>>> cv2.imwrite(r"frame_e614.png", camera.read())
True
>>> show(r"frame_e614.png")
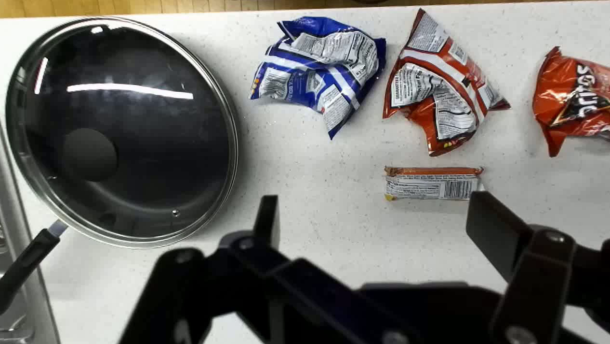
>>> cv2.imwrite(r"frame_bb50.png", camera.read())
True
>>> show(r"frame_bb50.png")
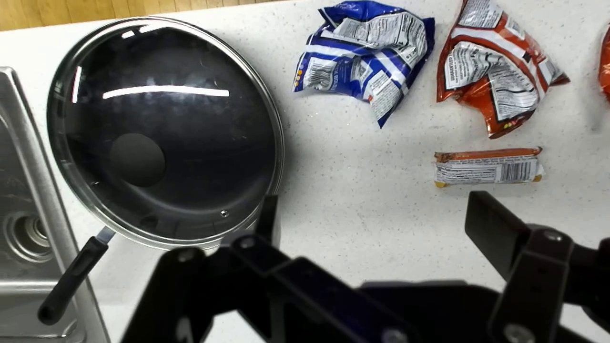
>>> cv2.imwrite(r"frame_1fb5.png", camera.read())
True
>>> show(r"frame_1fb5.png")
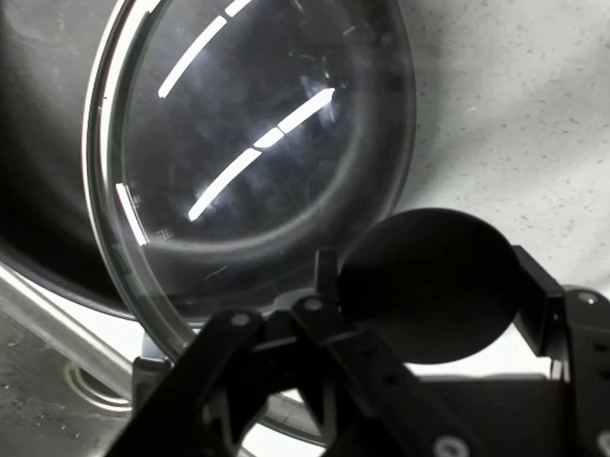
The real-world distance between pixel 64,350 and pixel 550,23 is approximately 429 millimeters.
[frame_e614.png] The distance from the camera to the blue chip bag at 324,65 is 394 millimeters.
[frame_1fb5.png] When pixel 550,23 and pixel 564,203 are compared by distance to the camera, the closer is pixel 550,23.
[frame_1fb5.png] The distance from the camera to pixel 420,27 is 257 millimeters.
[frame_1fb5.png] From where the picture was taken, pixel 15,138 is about 305 millimeters away.
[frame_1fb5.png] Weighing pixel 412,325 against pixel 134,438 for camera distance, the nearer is pixel 134,438.
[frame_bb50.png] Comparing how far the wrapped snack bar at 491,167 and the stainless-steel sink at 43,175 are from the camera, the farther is the stainless-steel sink.
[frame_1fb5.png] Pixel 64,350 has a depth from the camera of 405 millimeters.
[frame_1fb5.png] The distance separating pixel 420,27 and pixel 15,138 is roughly 257 millimeters.
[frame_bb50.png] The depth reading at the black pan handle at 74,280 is 466 millimeters.
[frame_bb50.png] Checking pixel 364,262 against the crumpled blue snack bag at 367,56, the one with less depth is the crumpled blue snack bag at 367,56.
